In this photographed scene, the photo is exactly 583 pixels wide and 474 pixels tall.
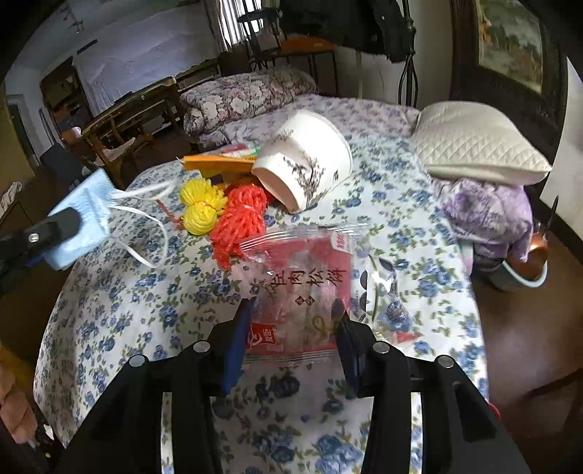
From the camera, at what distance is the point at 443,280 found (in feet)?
0.442

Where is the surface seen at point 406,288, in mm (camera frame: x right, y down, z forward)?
(78, 28, 139)

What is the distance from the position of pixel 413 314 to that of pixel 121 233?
340mm

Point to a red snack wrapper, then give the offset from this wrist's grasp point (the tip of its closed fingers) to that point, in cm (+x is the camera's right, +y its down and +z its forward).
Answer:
(298, 277), offset (0.2, -2.3, -2.2)

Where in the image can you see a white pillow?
(477,142)

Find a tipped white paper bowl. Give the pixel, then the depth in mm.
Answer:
(305, 157), 178 mm

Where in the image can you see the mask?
(84,215)

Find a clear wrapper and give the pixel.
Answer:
(378, 288)

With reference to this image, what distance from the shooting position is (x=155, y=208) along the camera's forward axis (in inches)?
10.32

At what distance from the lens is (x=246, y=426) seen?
0.320 feet

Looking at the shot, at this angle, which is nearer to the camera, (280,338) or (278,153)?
(280,338)

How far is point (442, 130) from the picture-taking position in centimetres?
38.2

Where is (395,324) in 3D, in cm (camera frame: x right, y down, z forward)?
(6.4, 4.7, 12.5)

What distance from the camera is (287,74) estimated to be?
1.107 m

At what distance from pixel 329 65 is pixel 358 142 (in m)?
1.574

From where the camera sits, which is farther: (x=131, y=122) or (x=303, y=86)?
(x=131, y=122)

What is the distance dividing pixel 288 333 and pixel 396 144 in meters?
0.292

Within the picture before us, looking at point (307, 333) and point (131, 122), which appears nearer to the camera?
point (307, 333)

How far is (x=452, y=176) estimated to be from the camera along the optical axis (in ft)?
1.136

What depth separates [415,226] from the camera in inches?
6.69

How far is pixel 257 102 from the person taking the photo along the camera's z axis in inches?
41.33

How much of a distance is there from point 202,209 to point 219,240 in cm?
4.8

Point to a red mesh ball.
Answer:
(241, 219)
